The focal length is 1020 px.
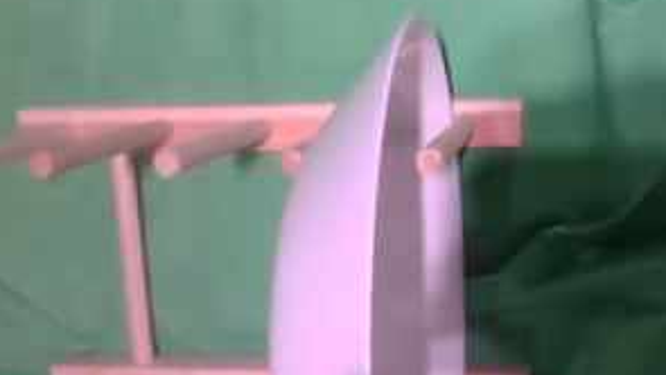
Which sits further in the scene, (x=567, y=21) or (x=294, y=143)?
(x=294, y=143)

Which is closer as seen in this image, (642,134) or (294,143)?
(642,134)

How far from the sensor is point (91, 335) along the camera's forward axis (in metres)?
0.473

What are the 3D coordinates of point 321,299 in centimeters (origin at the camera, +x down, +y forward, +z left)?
(2.7, 25.0, 0.3)

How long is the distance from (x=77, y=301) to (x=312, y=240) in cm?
24.3

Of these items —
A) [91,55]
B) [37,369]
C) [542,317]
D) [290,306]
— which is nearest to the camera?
[290,306]

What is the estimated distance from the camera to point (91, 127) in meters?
0.446

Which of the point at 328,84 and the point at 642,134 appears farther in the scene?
the point at 328,84

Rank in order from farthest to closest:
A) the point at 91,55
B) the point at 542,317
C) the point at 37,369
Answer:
1. the point at 37,369
2. the point at 91,55
3. the point at 542,317

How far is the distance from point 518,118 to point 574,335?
9.6 centimetres

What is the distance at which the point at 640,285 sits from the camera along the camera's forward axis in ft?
1.331

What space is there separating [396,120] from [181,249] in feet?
0.517

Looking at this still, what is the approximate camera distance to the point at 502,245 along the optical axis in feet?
1.371

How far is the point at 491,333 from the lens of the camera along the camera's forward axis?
1.399 ft

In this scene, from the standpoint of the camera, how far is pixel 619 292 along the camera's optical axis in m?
0.408

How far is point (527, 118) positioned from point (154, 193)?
166mm

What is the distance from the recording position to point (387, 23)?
0.414 m

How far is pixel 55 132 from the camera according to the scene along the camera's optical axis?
17.46 inches

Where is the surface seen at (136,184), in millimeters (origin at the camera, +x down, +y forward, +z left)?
(-1, 456, 85)

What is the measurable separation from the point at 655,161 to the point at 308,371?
20.2 cm

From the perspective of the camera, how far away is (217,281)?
457mm

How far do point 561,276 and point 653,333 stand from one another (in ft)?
0.148

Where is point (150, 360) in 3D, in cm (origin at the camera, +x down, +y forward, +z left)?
(7.7, 46.4, 8.1)
